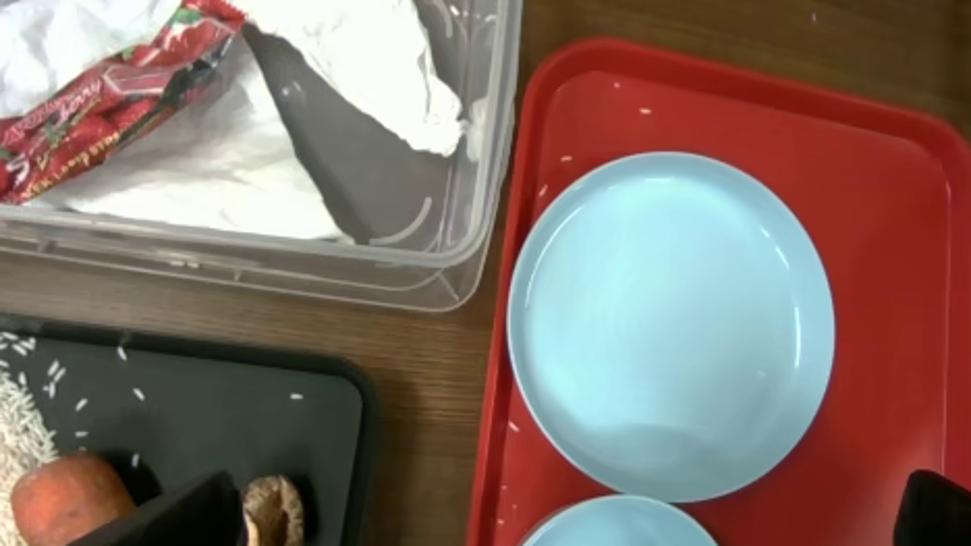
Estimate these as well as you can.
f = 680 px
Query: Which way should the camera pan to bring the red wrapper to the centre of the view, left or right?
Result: left
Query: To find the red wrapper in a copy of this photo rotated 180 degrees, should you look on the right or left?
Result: right
